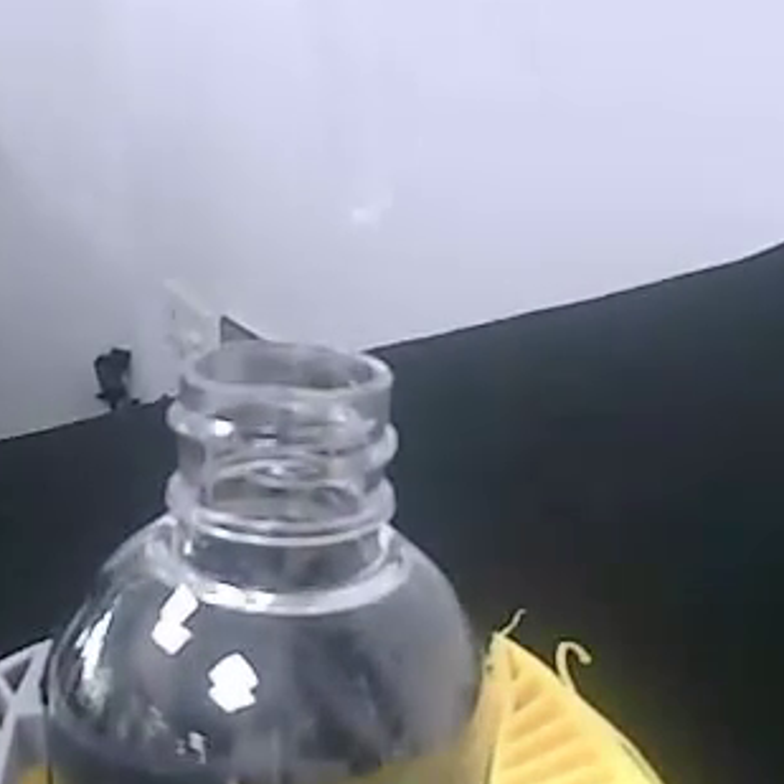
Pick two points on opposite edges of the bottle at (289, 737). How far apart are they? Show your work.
Actual size ≈ 4.2 cm
Edge pixels: (49, 737), (488, 737)
Size in the image = 488 − 49 = 439 px
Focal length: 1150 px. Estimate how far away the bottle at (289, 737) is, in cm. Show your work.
Depth = focal length × actual size / size in the image = 1150 × 4.2 / 439 = 11.0 cm
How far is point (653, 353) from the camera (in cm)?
60.3
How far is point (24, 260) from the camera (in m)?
1.820
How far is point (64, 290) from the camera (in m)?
1.845
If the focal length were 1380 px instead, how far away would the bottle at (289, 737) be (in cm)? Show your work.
Depth = focal length × actual size / size in the image = 1380 × 4.2 / 439 = 13.2 cm
